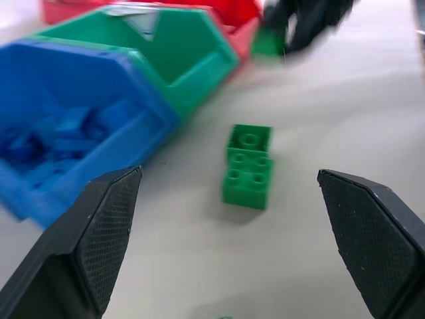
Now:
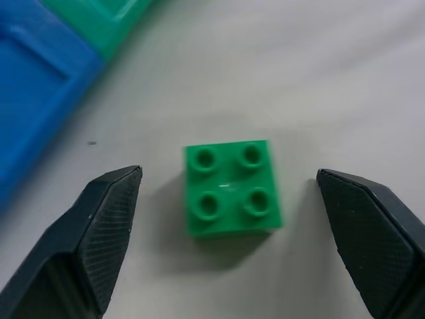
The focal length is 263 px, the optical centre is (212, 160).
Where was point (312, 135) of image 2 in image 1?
[297, 166]
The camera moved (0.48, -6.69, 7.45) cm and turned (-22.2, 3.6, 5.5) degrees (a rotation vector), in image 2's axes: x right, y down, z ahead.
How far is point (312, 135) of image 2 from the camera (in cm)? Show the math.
Match in image 1: (297, 166)
Lens distortion: small
With the camera's turn undone = (297, 166) rotated by (22.2, -3.6, -5.5) degrees = (280, 52)
Shift in y = 52 - 135 = -83 px
Pixels from centre = 52 - 160 = -108 px
Depth = (focal length · move down - pixels from centre · move ahead) / shift = (263 · (-6.69) - (-108) · 7.45) / (-83) = (-1759.47 - (-804.6)) / (-83) = -954.87 / (-83) = 11.5 cm
